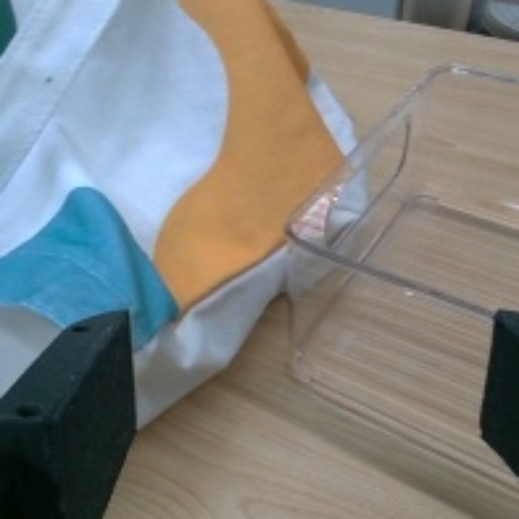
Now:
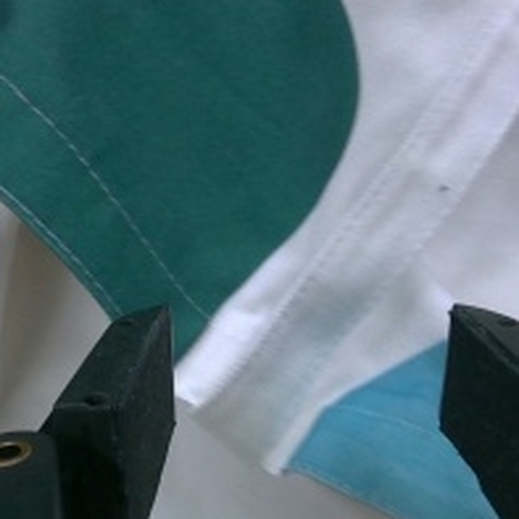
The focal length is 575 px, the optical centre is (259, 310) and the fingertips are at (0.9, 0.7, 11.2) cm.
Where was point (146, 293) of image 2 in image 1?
out of view
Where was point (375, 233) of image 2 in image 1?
out of view
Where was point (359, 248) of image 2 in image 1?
out of view
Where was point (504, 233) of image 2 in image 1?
[139, 121]
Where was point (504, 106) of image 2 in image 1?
[98, 14]
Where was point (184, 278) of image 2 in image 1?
out of view
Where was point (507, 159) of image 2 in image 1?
[137, 63]
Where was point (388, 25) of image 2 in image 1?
out of view
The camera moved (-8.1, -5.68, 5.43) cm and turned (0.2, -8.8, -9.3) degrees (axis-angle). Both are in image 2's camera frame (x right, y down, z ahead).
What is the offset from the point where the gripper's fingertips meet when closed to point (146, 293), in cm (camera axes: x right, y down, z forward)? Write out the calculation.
Match in image 1: out of view, so can't triangulate
Depth ≈ 15.9 cm
Right of the camera = (x - centre x) × depth / focal length = (146 - 259) × 15.9 / 575 = -3.1 cm
Down from the camera = (y - centre y) × depth / focal length = (293 - 310) × 15.9 / 575 = -0.5 cm
Offset = (right, down, depth) - fingertips = (-3.1, -0.5, 15.9) - (0.9, 0.7, 11.2) = (-4.0, -1.2, 4.7) cm
Between the fingers? no
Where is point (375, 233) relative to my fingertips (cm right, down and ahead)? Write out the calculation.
Match in image 1: out of view, so can't triangulate
Depth ≈ 16.0 cm
Right of the camera = (x - centre x) × depth / focal length = (375 - 259) × 16.0 / 575 = 3.2 cm
Down from the camera = (y - centre y) × depth / focal length = (233 - 310) × 16.0 / 575 = -2.1 cm
Offset = (right, down, depth) - fingertips = (3.2, -2.1, 16.0) - (0.9, 0.7, 11.2) = (2.3, -2.8, 4.8) cm
Between the fingers? no
